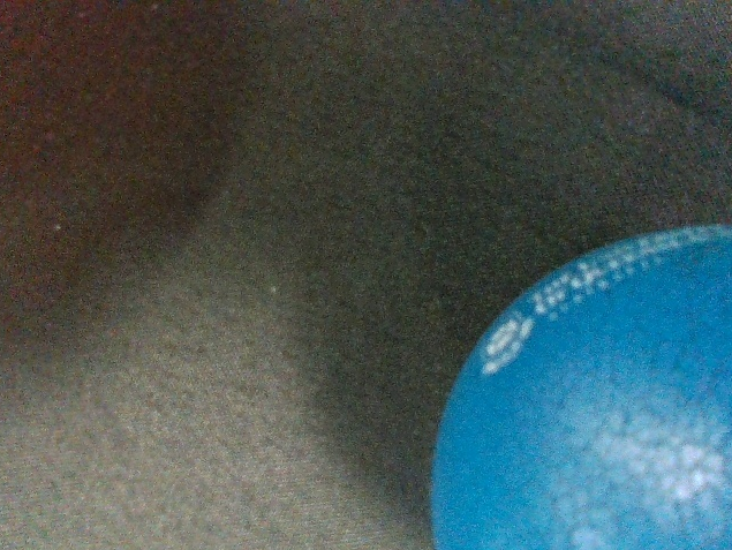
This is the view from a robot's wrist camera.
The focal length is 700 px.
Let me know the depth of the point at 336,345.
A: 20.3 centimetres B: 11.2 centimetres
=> B: 11.2 centimetres
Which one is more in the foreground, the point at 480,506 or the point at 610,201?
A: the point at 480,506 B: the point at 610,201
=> A: the point at 480,506
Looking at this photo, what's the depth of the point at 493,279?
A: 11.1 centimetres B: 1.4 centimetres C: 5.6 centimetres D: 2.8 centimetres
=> A: 11.1 centimetres
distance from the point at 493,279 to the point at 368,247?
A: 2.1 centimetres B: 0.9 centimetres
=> A: 2.1 centimetres
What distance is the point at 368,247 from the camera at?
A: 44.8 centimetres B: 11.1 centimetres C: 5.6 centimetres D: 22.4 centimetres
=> B: 11.1 centimetres
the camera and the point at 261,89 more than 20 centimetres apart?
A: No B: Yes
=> A: No
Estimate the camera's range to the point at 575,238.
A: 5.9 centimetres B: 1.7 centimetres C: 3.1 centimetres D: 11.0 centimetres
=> D: 11.0 centimetres
